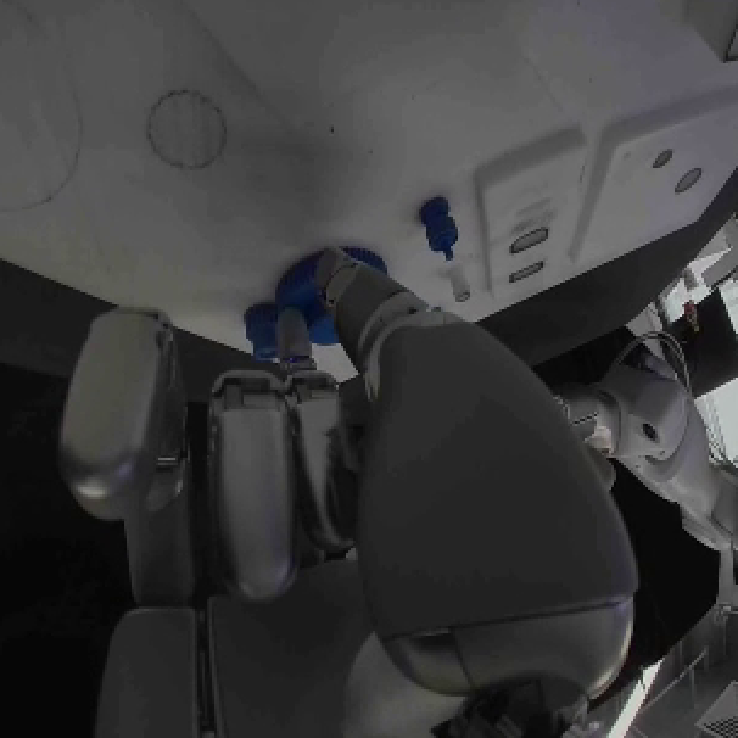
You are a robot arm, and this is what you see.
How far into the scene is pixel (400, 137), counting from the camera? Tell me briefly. 10.1 cm.
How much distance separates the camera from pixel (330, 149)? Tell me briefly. About 9.8 cm from the camera.
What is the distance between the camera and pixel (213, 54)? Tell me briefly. 6.0 cm, roughly.
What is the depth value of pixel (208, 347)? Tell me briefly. About 18.8 cm from the camera.
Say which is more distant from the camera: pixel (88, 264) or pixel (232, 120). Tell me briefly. Pixel (88, 264) is further.
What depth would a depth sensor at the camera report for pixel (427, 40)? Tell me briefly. It's roughly 7.1 cm from the lens.
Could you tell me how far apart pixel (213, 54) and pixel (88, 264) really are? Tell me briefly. Just about 8.6 cm.
